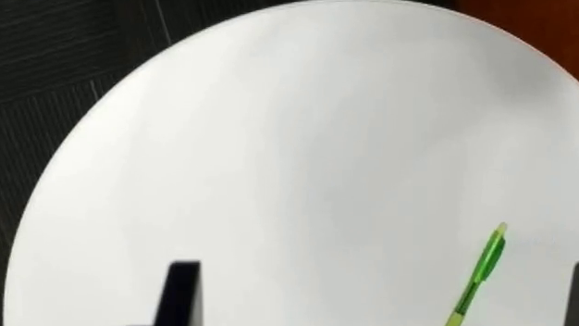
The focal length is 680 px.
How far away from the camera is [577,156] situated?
59.1 centimetres

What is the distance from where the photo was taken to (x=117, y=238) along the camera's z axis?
22.52 inches

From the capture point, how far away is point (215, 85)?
0.55 meters

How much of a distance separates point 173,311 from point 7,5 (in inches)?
48.77

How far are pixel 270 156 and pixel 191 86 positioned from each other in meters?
0.09

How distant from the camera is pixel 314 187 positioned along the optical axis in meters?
0.58

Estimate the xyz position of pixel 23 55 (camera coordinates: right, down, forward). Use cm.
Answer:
(-49.0, -19.8, 124.3)

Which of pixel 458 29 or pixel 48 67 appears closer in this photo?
pixel 458 29

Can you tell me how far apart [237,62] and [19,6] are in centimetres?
83.5

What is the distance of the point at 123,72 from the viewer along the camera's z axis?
1.26 meters

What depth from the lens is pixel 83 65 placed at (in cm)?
125.6

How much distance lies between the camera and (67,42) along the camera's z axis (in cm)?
124.6

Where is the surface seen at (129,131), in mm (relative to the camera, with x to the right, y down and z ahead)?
(-131, -25, 553)

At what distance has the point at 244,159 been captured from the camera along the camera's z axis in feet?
1.86

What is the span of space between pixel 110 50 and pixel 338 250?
2.667ft

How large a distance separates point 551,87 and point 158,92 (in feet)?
1.05

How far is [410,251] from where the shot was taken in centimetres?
59.8

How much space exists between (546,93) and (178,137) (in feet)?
1.00

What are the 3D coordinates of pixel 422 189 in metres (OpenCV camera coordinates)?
(0.113, 0.023, 0.586)

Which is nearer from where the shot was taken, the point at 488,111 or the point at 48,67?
the point at 488,111

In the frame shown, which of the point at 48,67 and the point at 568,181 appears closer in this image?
the point at 568,181
